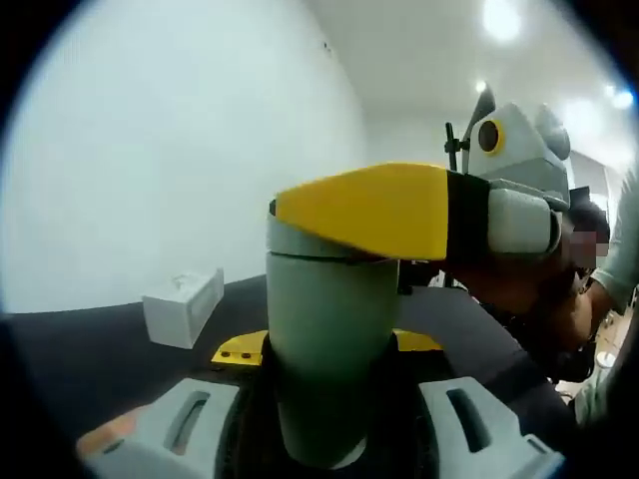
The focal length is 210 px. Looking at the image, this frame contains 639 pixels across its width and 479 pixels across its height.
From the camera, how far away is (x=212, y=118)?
1.499 feet

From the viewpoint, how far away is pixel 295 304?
7.5 cm

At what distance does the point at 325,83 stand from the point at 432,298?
1410 millimetres

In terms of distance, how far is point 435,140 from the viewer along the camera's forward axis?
2015 millimetres

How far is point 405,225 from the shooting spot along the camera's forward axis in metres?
0.048

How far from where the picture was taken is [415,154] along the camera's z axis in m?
2.135

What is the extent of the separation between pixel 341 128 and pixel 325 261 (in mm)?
1634

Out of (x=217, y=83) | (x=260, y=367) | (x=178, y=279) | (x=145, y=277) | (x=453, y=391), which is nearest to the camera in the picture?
(x=453, y=391)

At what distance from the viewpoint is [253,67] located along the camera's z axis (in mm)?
552

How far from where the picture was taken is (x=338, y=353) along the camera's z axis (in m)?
0.073

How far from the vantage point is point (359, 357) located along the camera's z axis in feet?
0.243

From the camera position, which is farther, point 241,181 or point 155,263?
point 241,181

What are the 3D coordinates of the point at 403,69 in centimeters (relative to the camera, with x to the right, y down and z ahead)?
(73.8, -156.8, 136.7)

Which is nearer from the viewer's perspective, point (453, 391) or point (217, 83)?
point (453, 391)

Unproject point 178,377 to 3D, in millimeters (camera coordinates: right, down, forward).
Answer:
(-148, 141, 141)

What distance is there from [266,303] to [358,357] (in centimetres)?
37.9

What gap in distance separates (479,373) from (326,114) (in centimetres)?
141.3
